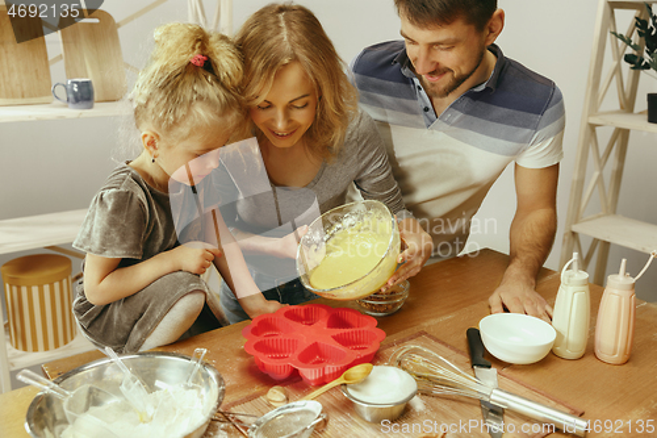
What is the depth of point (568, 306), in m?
0.814
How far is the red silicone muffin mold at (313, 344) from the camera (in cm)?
77.2
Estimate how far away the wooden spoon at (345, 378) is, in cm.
68.7
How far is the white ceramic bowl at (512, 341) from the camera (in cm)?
82.8
